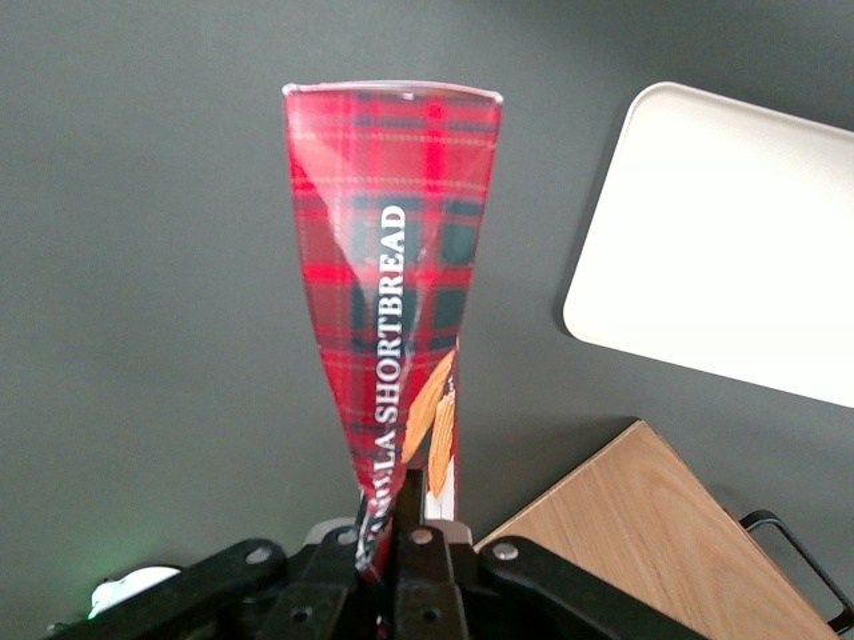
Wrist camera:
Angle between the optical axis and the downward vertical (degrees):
16°
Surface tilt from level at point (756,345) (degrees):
0°
